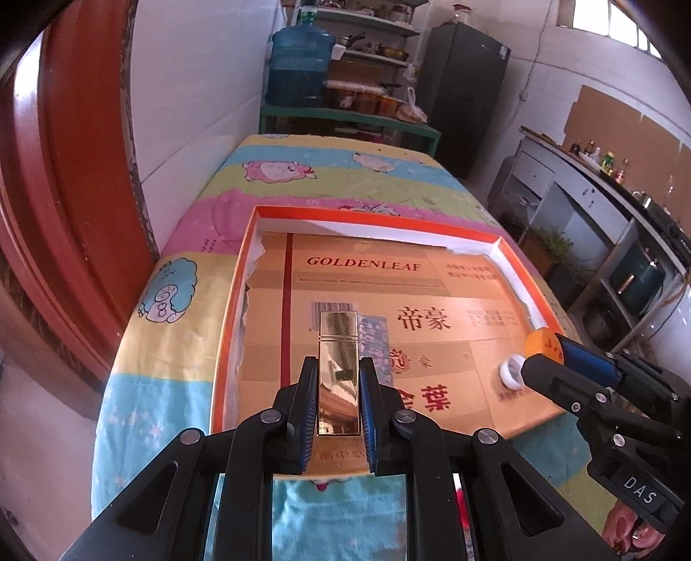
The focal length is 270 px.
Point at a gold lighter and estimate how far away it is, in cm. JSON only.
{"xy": [339, 357], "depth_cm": 11.6}
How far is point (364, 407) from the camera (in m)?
0.090
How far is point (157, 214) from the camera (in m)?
0.216
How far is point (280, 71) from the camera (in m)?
0.781
